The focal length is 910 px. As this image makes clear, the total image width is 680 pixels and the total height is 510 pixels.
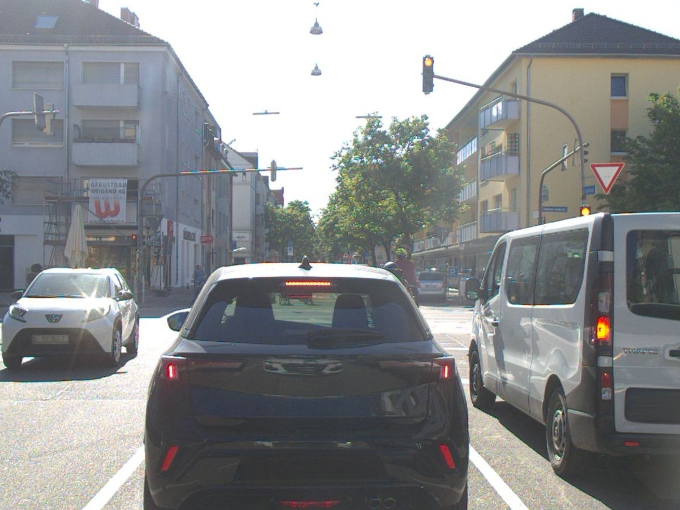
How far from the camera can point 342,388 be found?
4.56 metres

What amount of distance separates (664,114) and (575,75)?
7.32m

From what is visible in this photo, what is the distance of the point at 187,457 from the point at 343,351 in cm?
92

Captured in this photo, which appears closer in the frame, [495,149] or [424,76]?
[424,76]

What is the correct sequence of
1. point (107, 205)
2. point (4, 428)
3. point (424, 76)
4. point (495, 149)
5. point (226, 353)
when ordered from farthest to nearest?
point (495, 149) > point (107, 205) > point (424, 76) > point (4, 428) > point (226, 353)

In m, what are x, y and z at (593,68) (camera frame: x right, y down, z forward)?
(13.12, -9.18, 47.56)

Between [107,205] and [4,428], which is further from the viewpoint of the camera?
[107,205]

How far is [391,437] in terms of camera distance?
453 centimetres

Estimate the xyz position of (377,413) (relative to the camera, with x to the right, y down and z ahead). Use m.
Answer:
(0.19, 0.75, 4.55)

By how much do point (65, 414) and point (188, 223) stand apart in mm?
47344

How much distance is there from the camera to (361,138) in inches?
2204

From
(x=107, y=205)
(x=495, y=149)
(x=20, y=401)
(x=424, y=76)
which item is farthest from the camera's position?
(x=495, y=149)

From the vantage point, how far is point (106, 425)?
29.3 feet

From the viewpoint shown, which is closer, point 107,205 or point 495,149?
point 107,205

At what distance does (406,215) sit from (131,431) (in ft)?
163

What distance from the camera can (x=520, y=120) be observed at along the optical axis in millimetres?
47792

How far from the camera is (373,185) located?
181ft

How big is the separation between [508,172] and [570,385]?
41.7 meters

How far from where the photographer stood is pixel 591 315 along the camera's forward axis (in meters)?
6.60

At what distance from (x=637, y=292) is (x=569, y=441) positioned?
136cm

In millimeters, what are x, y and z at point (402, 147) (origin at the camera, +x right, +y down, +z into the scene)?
(4069, -6730, 60049)

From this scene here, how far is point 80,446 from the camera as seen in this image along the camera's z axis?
780 cm

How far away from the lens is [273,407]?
4.51 meters
